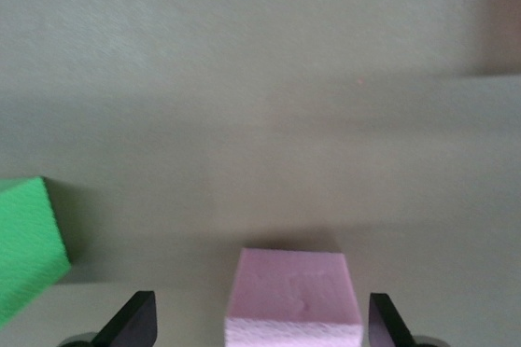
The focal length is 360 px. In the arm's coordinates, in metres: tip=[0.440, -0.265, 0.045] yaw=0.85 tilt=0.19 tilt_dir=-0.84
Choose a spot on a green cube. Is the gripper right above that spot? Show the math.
Green cube: at (16, 251)
Spot straight below the gripper: (262, 313)
Offset right in the image ≈ -0.127 m
Offset up in the image ≈ 0.020 m
Image right, in the arm's axes = (cos(yaw), sin(yaw)) = (cos(0.85), sin(0.85)) = (0.660, 0.751)
Image up, in the arm's axes = (-sin(yaw), cos(yaw)) = (-0.751, 0.660)
Move = offset right × image right + offset up × image up = -0.127 × (0.660, 0.751) + 0.020 × (-0.751, 0.660) = (-0.099, -0.082) m
Goal = tip + move = (0.440, -0.265) + (-0.099, -0.082) = (0.341, -0.347) m
Length of the move = √((-0.099)² + (-0.082)²) = 0.129 m
Lined up (within 0.02 m)? 0.129 ≥ 0.02, so no
